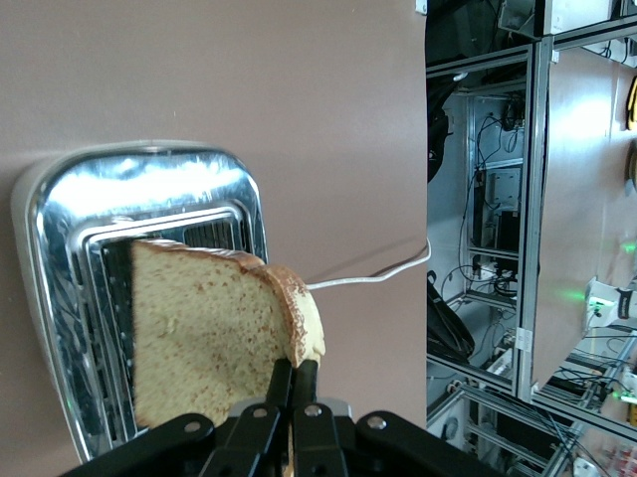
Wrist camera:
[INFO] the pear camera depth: Not in the image.
[INFO] pixel of the toaster: (69, 214)
[INFO] bread pixel: (204, 332)
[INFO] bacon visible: Nope.
[INFO] the surface at (91, 96) depth (from camera): 36.9 cm.
